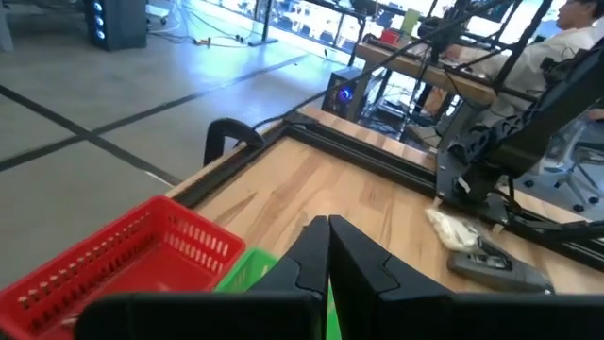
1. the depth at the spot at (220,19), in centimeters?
Roughly 473.7 cm.
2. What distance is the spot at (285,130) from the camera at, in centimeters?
It's 61.0 cm away.
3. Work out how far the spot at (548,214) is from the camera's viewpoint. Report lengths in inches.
Depth: 23.7 in.
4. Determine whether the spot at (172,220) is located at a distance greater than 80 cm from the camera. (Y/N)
N
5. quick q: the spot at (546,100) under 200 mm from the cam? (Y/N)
N
